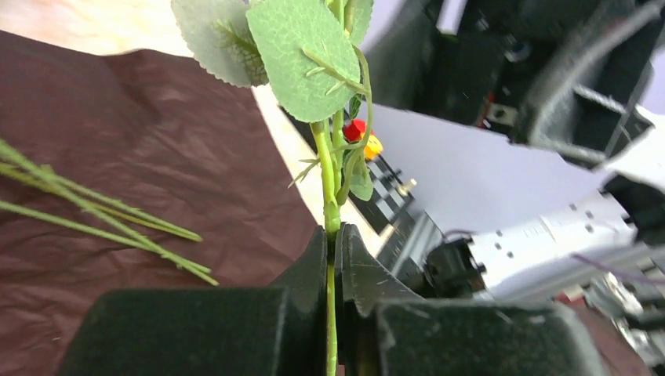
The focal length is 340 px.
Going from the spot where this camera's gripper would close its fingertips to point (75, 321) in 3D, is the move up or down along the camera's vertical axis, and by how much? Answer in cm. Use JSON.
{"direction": "down", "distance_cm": 8.6}

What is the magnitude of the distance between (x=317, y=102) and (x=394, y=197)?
1.965 feet

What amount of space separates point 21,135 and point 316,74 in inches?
14.02

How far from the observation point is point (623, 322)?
1087mm

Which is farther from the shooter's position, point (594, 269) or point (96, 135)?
point (594, 269)

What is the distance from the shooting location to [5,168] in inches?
11.17

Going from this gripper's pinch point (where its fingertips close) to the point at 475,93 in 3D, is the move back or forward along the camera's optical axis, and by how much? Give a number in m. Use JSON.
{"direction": "forward", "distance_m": 0.043}

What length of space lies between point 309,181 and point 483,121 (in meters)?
0.413

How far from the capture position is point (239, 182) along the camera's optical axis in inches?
18.57

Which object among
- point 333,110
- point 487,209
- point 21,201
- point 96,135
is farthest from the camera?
point 487,209

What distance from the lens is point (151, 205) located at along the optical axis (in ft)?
1.190

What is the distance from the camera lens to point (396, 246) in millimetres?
669

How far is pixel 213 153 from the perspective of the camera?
0.464m

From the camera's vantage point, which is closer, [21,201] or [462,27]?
[462,27]

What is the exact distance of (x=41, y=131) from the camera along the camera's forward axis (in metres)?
0.327

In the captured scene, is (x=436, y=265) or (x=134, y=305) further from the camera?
(x=436, y=265)

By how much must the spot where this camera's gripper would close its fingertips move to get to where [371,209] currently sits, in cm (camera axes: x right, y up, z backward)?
(6.2, -2.1, -48.6)

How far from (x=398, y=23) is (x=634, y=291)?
142.0 centimetres

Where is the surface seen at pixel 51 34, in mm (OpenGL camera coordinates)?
(-342, 183, -400)

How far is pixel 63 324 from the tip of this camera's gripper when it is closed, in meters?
0.253

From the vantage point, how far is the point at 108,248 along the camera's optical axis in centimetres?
31.0

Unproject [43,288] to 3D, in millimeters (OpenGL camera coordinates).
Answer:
(-229, -78, -261)

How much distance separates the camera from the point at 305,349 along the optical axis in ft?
0.164

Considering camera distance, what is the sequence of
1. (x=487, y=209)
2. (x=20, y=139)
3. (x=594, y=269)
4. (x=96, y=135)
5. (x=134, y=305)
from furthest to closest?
(x=487, y=209) → (x=594, y=269) → (x=96, y=135) → (x=20, y=139) → (x=134, y=305)

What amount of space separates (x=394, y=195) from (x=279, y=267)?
1.093 ft

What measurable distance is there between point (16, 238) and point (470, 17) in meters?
0.374

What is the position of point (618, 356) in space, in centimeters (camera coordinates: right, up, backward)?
(64.9, -38.9, -77.6)
